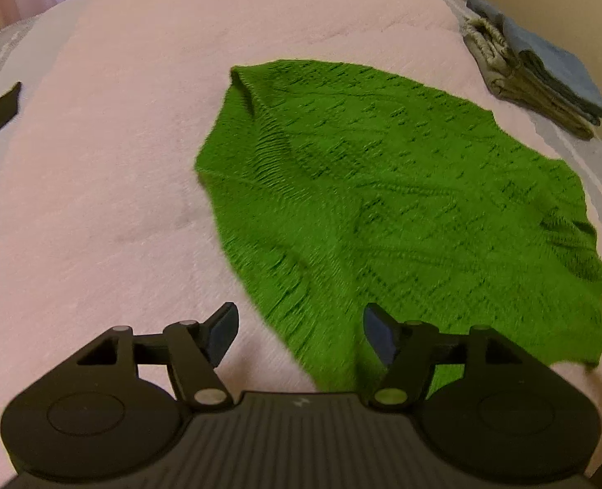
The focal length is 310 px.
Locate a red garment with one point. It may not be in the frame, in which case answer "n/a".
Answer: n/a
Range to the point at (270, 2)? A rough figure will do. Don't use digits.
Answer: Forty-four centimetres
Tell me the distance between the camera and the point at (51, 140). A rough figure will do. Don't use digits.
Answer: Twenty-nine centimetres
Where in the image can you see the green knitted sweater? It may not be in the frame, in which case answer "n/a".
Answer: (398, 210)
